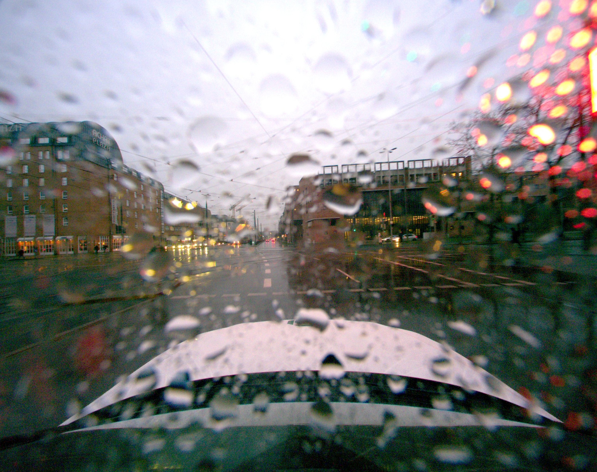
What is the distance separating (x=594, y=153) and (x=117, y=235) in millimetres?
74128

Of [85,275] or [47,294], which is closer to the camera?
[47,294]

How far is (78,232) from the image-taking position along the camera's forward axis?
4656 cm

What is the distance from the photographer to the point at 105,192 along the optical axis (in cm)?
5098

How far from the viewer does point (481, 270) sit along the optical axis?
30.7 feet

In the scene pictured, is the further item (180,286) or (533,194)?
(533,194)

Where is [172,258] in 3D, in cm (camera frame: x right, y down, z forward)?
(-466, 85, 797)

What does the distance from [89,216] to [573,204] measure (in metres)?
139

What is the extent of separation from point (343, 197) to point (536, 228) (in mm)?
75452

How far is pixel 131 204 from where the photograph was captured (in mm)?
60053

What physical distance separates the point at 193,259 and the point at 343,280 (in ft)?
163

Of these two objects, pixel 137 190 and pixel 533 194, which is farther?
pixel 533 194

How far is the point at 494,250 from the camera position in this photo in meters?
24.2

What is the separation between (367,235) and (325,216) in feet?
38.9

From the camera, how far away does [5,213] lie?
46.3 m

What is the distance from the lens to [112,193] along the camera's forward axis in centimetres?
5308

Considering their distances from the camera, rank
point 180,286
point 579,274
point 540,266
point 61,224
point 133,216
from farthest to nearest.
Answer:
point 133,216 > point 61,224 > point 540,266 > point 579,274 > point 180,286

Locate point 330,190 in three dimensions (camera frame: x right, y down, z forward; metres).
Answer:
(7.27, -11.58, 58.85)

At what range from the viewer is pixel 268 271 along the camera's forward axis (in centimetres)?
1055

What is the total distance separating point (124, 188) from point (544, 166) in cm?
8011

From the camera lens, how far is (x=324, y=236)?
58.9 m

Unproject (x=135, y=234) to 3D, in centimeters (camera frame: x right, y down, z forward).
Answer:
(-4584, -10, 6135)

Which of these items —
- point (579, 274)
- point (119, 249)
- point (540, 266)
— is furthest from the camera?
point (119, 249)
